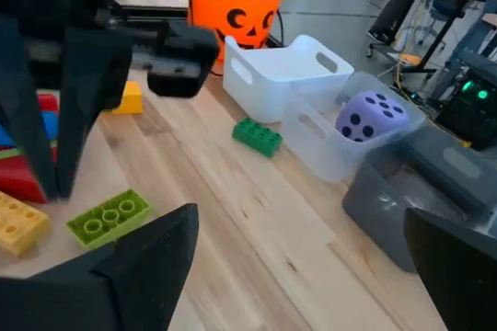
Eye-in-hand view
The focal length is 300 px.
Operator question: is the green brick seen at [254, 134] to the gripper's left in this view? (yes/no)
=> yes
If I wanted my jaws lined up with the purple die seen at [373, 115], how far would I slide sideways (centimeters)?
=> 12.5 centimeters to the right, approximately.
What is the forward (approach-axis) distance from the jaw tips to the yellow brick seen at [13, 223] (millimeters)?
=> The yellow brick seen at [13, 223] is 111 millimeters ahead.
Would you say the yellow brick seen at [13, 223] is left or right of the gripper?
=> Should be left.
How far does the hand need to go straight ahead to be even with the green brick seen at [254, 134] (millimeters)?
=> Roughly 304 millimeters.
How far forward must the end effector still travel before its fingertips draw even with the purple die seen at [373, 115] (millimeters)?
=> It's 318 millimeters.
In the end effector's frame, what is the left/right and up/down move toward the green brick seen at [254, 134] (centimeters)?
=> To center the green brick seen at [254, 134] on the tool axis, the gripper moves 3.9 centimeters to the left and 4.8 centimeters down.
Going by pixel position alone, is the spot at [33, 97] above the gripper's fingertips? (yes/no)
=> Yes.
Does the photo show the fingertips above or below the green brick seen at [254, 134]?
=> The fingertips appear below the green brick seen at [254, 134] in the photo.
